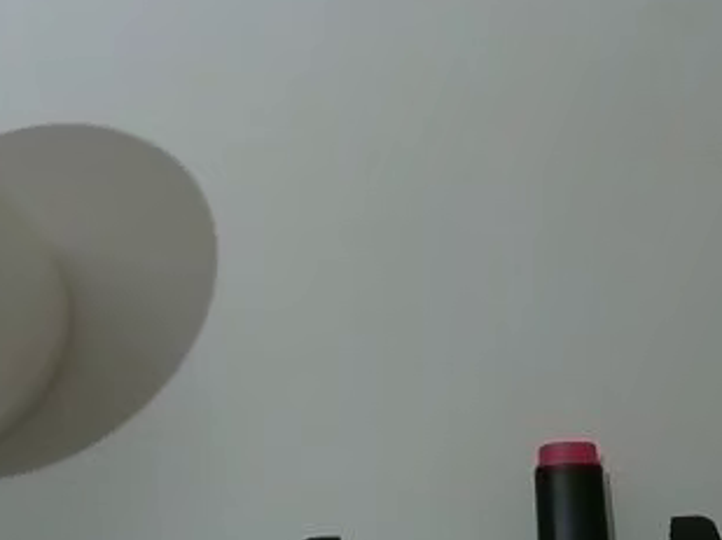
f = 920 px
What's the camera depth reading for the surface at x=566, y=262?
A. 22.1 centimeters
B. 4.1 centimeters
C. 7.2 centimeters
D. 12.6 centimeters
A
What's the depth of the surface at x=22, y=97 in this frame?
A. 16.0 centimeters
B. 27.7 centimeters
B
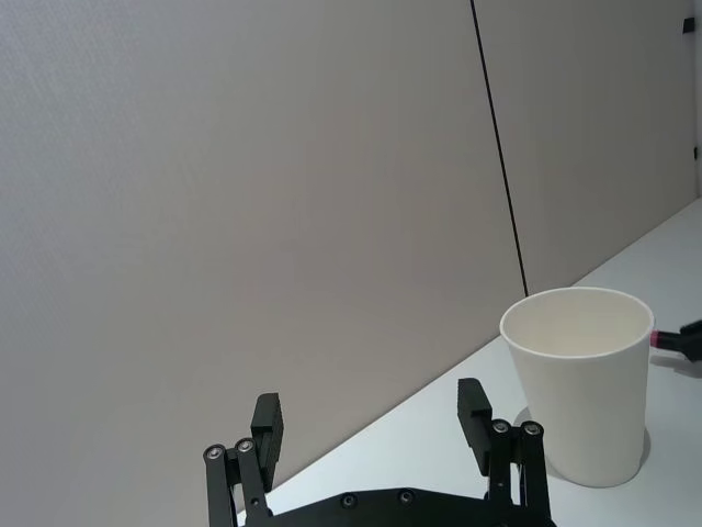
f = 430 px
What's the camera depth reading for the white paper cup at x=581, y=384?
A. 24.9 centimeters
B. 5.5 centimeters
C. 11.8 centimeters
A
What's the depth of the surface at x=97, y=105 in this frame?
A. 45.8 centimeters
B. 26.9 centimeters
B
